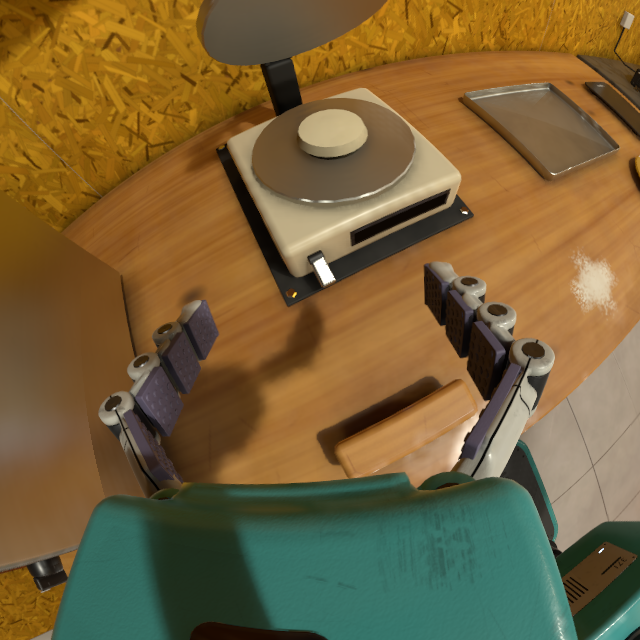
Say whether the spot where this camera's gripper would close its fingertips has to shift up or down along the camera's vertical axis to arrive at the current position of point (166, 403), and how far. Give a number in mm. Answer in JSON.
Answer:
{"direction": "down", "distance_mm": 41}

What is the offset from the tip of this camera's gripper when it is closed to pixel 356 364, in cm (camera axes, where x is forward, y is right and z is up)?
(16.1, 4.0, -5.4)

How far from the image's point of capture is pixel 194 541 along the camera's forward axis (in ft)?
0.115

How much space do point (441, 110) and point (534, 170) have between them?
0.186 m

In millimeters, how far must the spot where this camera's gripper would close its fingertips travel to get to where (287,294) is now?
187

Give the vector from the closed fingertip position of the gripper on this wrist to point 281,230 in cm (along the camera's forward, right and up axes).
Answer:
(13.8, -3.5, 7.9)

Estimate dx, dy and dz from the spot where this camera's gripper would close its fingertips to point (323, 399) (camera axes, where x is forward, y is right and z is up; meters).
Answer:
(0.156, 0.006, -0.090)

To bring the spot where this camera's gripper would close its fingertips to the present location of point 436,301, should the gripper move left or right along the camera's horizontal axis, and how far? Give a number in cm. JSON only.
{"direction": "right", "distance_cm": 5.6}

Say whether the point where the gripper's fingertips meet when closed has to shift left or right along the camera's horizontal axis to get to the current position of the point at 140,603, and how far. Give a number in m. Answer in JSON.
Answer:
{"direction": "left", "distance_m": 0.024}

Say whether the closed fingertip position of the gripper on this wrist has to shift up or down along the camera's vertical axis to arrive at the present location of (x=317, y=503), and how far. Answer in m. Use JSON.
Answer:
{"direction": "down", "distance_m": 0.038}

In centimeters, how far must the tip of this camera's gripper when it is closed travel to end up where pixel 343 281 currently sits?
19.4

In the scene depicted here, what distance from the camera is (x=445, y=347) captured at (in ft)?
0.992

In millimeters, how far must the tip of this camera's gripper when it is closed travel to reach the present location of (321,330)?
178

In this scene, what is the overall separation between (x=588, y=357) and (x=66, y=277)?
0.612m

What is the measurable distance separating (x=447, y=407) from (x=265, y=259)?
0.256 m

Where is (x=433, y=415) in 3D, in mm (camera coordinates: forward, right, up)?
(239, 97, -81)

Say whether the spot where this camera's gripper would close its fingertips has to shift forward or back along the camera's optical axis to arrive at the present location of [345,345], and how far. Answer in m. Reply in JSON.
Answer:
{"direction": "forward", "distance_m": 0.168}

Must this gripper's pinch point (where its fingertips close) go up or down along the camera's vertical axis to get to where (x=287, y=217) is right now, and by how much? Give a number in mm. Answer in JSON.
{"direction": "up", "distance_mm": 93}

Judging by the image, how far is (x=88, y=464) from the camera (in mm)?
181

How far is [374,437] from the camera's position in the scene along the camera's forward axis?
0.241 meters
